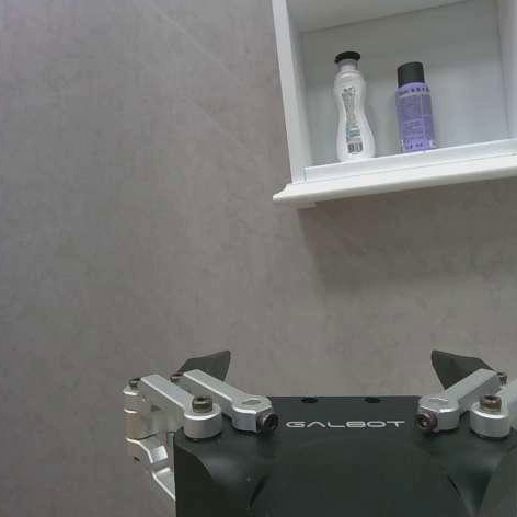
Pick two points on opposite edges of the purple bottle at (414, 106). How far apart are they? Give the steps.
Real size ≈ 4.2 cm
Edges: (397, 108), (430, 105)
Size in the image = √((430 - 397)² + (108 - 105)²) = 33 px
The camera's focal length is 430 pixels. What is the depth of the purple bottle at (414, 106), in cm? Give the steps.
Depth = focal length × real size / size in the image = 430 × 4.2 / 33 = 54.7 cm
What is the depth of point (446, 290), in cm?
60.9
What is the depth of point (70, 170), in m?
0.71
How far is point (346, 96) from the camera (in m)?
0.56
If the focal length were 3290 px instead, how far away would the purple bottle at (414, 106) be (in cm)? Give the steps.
Depth = focal length × real size / size in the image = 3290 × 4.2 / 33 = 418.7 cm
